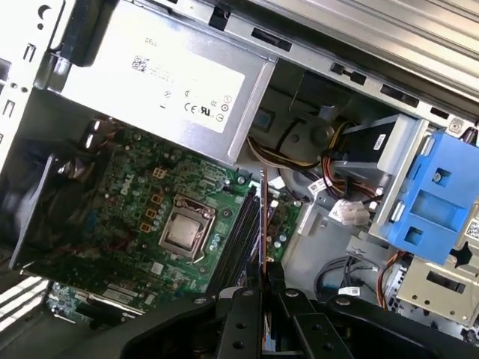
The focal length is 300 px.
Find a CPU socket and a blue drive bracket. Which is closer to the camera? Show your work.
CPU socket: at (185, 233), depth ≈ 34.9 cm
Blue drive bracket: at (439, 190), depth ≈ 19.5 cm
Compare the depths: 19.5 < 34.9
Closer to the camera: blue drive bracket
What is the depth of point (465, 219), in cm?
19.8
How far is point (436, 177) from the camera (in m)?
0.20
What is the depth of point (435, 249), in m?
0.20
